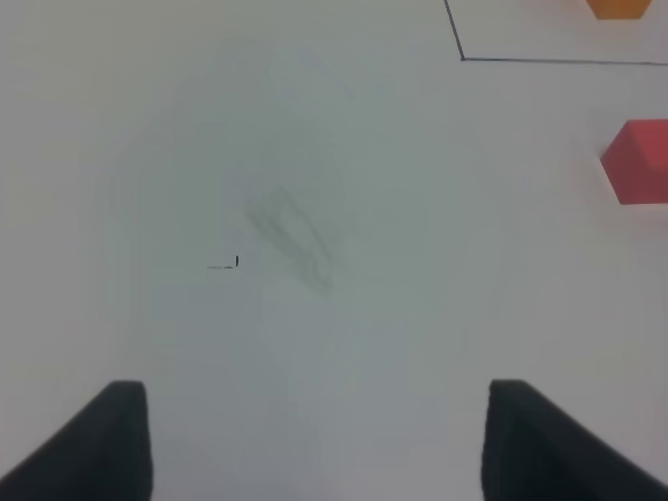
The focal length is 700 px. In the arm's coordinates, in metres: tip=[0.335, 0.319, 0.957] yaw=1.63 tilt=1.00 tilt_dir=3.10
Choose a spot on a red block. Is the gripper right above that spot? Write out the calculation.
Red block: at (636, 159)
Spot straight below the gripper: below the picture
Gap right in the picture ≈ 0.249 m
Gap up in the picture ≈ 0.253 m
Picture right, in the arm's axes = (cos(yaw), sin(yaw)) = (cos(1.63), sin(1.63)) = (-0.059, 0.998)
Picture up, in the arm's axes = (-sin(yaw), cos(yaw)) = (-0.998, -0.059)
Move = gap right × picture right + gap up × picture up = 0.249 × (-0.059, 0.998) + 0.253 × (-0.998, -0.059) = (-0.267, 0.234) m
Target = tip + move = (0.335, 0.319) + (-0.267, 0.234) = (0.068, 0.553) m
Distance to move = √((-0.267)² + 0.234²) = 0.355 m
Lined up (within 0.02 m)? 0.355 ≥ 0.02, so no
